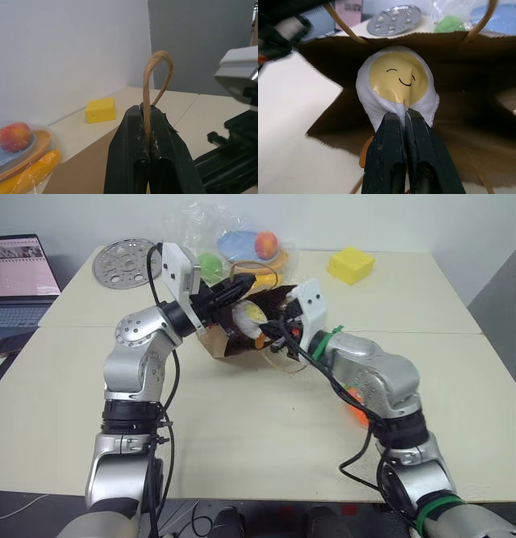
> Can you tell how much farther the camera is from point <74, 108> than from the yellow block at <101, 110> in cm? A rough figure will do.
11 centimeters
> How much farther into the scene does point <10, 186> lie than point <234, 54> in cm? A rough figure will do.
18 centimeters
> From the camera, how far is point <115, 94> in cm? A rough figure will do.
77 centimeters
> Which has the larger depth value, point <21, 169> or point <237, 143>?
point <21, 169>
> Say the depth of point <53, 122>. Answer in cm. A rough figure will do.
59 centimeters
